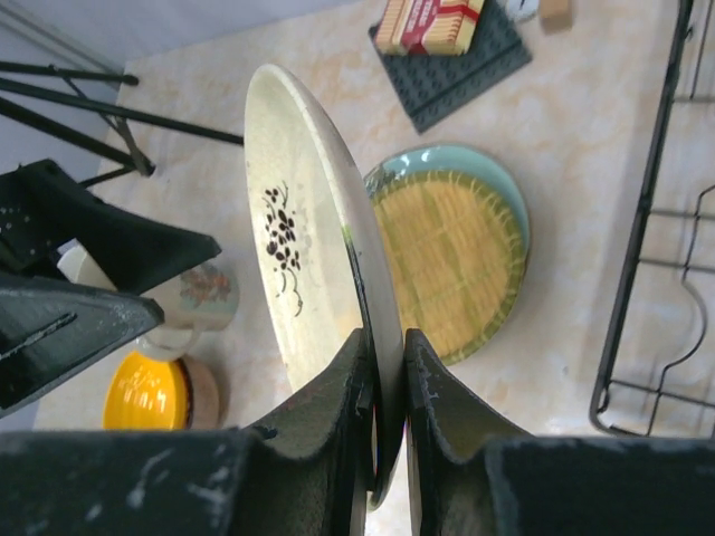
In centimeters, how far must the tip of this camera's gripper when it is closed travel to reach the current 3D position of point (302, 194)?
7.7

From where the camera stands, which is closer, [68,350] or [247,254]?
[68,350]

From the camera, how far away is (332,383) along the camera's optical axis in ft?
0.322

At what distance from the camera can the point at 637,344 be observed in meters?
0.342

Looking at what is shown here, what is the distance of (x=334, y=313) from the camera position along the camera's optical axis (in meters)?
0.200

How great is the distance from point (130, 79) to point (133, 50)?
0.160 ft

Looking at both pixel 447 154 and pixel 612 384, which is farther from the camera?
pixel 447 154

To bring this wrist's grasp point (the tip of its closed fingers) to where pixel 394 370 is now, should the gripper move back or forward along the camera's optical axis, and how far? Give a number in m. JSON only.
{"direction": "back", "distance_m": 0.035}

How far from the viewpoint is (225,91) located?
67.4cm

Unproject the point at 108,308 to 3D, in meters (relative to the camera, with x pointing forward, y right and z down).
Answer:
(0.229, -0.112, 0.019)

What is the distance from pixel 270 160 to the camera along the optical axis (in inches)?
7.95

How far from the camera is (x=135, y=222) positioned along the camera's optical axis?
314mm

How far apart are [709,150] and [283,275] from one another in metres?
0.335

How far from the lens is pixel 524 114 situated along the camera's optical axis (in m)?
0.431

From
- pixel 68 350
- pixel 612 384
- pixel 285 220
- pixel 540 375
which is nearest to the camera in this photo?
pixel 285 220

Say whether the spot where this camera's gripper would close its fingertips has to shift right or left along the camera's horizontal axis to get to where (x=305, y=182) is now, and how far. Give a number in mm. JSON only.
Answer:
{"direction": "left", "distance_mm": 30}

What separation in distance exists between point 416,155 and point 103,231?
27.0 cm

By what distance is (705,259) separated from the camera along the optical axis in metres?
0.328

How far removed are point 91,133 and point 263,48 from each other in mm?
368

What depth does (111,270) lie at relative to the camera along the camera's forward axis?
0.326 meters

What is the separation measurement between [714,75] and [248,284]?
489 mm

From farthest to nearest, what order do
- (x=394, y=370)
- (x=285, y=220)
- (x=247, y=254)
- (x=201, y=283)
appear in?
(x=247, y=254) > (x=201, y=283) > (x=285, y=220) > (x=394, y=370)

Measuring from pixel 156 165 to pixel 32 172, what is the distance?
1.421 ft

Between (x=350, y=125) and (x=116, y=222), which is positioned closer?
(x=116, y=222)

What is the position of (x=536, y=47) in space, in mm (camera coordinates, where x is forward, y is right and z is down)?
(438, 169, -207)

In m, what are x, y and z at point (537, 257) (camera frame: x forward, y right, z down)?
(0.396, 0.153, -0.009)

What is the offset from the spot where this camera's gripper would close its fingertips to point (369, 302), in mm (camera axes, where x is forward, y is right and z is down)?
(-38, -7, -14)
